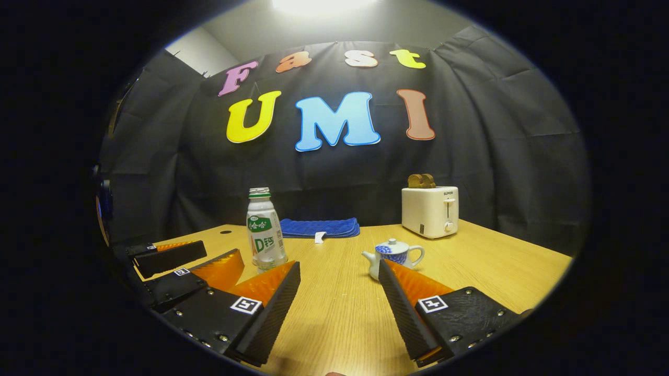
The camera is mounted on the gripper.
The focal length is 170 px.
From the lens, the spot at pixel (373, 211) is about 21.3 inches away.
Along the camera's viewing axis, the spot at pixel (415, 142) is 19.3 inches out.
In camera coordinates, the spot at pixel (365, 98) has a depth of 18.6 inches.
Looking at the spot at pixel (220, 155) and the spot at pixel (395, 102), what sits nearer the lens is the spot at pixel (395, 102).
